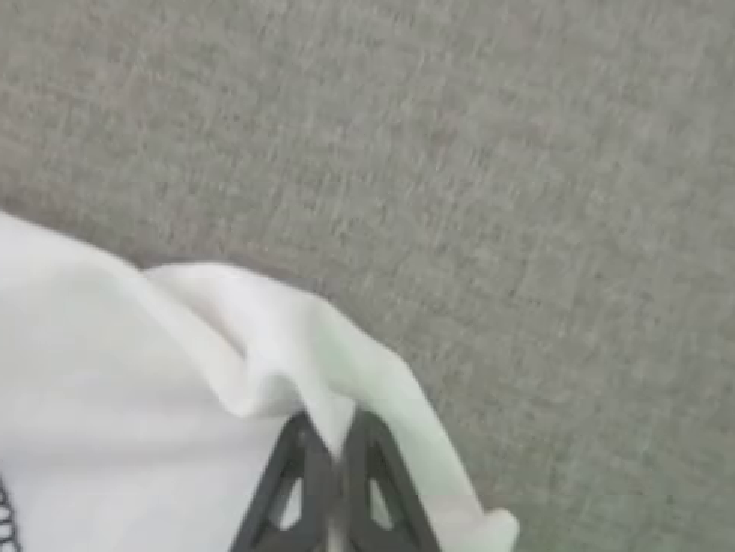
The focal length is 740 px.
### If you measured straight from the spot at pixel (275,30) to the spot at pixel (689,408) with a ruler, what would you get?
8.3cm

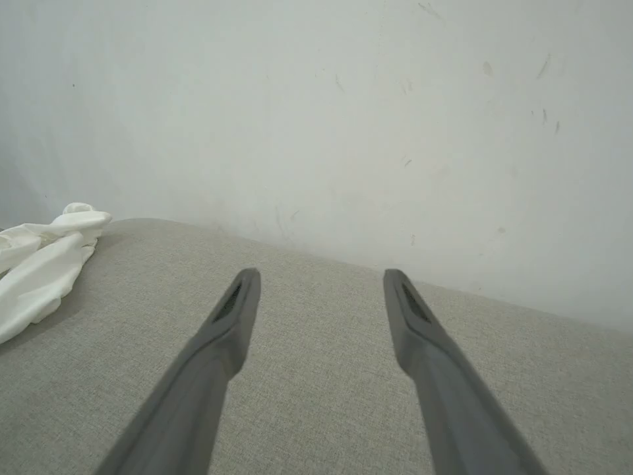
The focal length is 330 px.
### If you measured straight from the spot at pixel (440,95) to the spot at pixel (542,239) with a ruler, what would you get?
24.8cm

